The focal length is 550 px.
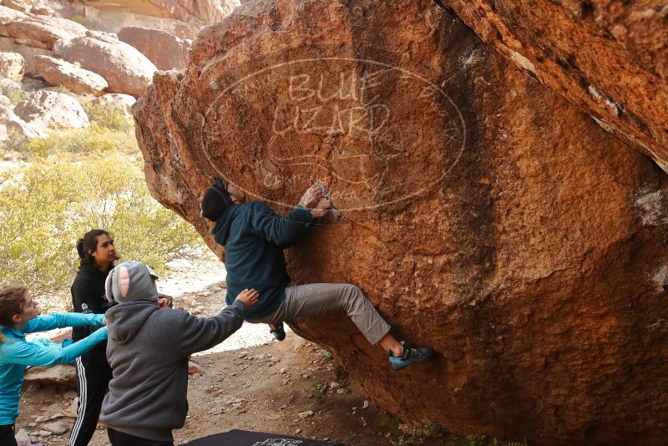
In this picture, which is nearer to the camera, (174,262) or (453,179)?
(453,179)

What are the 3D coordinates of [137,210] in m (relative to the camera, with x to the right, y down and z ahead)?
(-3.28, -0.22, 9.17)

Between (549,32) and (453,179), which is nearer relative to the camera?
(549,32)

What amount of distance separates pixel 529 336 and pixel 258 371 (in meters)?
3.46

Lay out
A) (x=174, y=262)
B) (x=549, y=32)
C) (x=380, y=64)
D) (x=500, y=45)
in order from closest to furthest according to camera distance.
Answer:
(x=549, y=32) → (x=500, y=45) → (x=380, y=64) → (x=174, y=262)

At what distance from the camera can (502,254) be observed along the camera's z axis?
300cm

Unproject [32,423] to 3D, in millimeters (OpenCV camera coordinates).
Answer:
(-2691, 1788, 4914)

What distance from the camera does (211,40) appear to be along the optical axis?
3498 mm

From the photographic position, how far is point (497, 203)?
295 cm

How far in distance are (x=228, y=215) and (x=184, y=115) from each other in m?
0.83

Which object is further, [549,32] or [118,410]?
[118,410]

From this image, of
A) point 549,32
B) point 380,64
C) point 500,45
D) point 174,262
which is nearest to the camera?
point 549,32

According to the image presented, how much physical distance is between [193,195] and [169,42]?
74.8 feet

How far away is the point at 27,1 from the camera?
2336cm

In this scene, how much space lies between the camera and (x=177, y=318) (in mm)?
2598

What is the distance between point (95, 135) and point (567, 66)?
16929 millimetres

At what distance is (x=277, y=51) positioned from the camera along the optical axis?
3.21m

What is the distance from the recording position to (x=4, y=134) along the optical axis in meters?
15.8

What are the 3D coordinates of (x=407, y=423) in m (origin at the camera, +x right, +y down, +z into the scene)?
(0.57, 1.55, 4.25)

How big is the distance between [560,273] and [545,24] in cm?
139

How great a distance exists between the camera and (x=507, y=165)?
9.43ft

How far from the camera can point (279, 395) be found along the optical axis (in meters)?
5.19

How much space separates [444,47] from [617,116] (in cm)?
100
